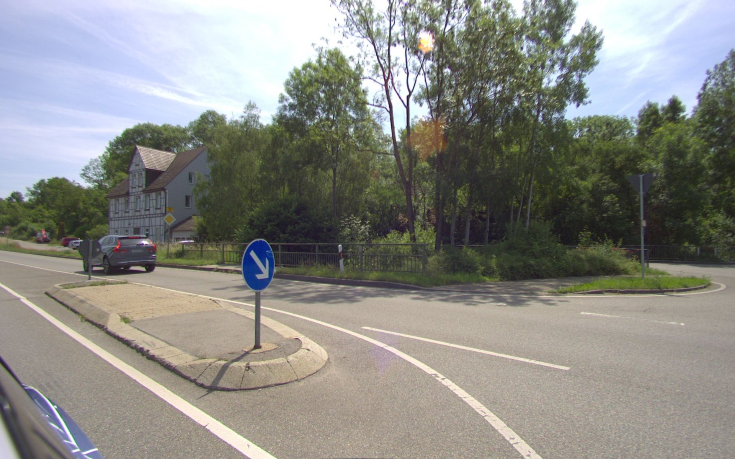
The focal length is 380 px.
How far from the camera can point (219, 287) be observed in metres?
11.6

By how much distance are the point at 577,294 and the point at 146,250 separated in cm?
1511

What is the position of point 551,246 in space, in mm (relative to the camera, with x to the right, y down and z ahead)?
(8221, 753, 16511)

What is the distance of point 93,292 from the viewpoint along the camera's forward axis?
924 centimetres

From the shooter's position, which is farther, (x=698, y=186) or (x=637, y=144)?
(x=637, y=144)

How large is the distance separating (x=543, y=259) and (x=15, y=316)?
644 inches

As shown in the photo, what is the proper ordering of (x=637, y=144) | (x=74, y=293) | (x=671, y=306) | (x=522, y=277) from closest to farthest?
1. (x=671, y=306)
2. (x=74, y=293)
3. (x=522, y=277)
4. (x=637, y=144)

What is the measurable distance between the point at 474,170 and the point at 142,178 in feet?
154

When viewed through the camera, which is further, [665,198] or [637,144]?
[637,144]

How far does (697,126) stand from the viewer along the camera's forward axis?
4194cm

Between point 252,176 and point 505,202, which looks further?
point 252,176

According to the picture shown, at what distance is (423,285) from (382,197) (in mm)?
26296

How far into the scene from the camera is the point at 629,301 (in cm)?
859

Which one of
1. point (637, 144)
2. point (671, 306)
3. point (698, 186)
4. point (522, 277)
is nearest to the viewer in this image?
point (671, 306)

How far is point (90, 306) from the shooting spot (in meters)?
7.59

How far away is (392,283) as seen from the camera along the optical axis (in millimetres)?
11151

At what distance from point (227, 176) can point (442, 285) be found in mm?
25112

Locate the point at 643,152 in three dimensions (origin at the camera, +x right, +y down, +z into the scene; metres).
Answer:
(23.43, -6.15, 31.73)

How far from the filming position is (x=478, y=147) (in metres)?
21.2

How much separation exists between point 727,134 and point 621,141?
13.0 metres

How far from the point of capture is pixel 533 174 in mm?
20987

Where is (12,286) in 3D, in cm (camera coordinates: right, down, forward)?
(-1169, 190, 1278)

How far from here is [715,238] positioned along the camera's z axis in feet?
132
